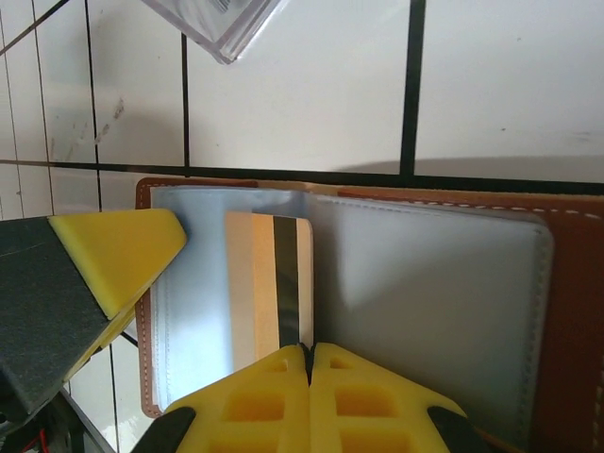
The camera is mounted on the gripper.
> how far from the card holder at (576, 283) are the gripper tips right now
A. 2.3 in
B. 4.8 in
A. 2.3 in
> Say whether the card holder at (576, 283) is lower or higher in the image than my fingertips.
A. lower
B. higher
B. higher
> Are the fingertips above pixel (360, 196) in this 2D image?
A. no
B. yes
A. no
